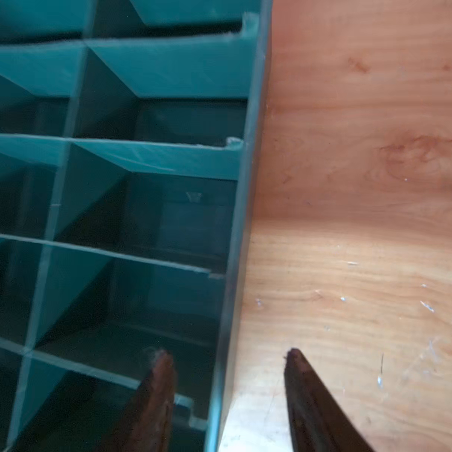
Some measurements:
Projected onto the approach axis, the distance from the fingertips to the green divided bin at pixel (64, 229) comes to 76 mm.
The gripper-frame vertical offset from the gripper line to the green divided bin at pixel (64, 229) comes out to 11 mm up.
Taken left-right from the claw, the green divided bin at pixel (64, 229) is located 101 mm left.
